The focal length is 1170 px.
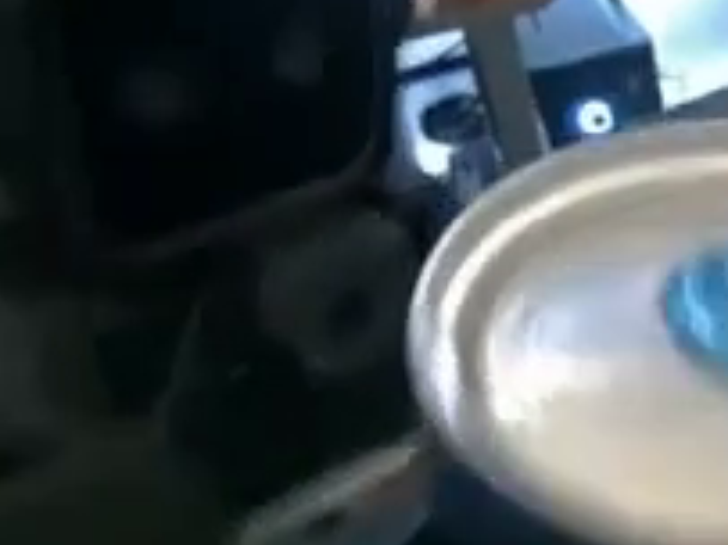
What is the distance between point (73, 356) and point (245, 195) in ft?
0.097

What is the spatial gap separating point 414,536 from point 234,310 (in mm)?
65

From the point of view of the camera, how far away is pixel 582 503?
7.3 cm

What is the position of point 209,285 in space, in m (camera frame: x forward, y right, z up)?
(0.153, -0.018, -0.002)

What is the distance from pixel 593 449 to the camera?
0.076 metres

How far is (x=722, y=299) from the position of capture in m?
0.085

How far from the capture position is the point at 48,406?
15.9 cm

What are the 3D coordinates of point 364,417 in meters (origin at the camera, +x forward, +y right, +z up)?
(0.156, 0.001, -0.019)

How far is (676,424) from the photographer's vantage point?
77 millimetres

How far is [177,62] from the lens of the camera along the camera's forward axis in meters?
0.141

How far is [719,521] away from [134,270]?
0.098 metres

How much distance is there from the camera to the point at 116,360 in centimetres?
15.1

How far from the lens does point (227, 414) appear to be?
0.489 ft

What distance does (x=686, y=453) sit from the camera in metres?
0.075

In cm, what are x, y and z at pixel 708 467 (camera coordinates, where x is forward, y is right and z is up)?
(7.3, 2.2, -1.3)
